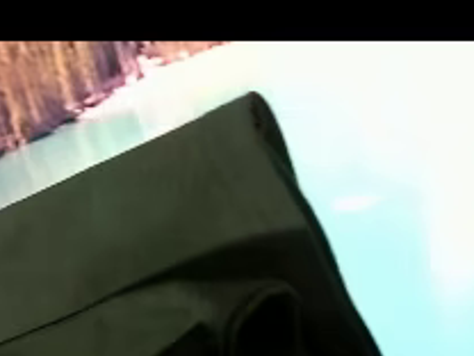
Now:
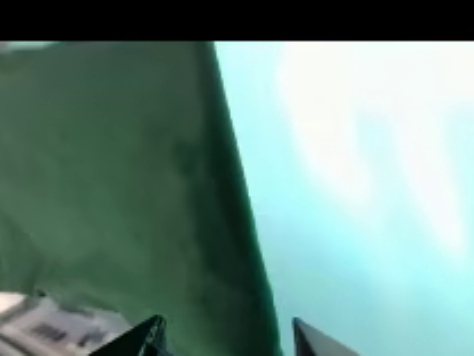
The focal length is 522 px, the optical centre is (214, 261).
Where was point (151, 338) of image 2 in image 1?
on the gripper
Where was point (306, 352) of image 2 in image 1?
on the gripper
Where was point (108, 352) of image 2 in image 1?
on the gripper
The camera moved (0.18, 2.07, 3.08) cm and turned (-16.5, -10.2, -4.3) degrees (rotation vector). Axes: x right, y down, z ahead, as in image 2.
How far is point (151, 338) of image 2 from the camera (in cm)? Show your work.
Same point in image 1: it moves with the camera, so can't triangulate
Depth ≈ 17.5 cm
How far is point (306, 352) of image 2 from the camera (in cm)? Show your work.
Same point in image 1: it moves with the camera, so can't triangulate
Depth ≈ 18.4 cm
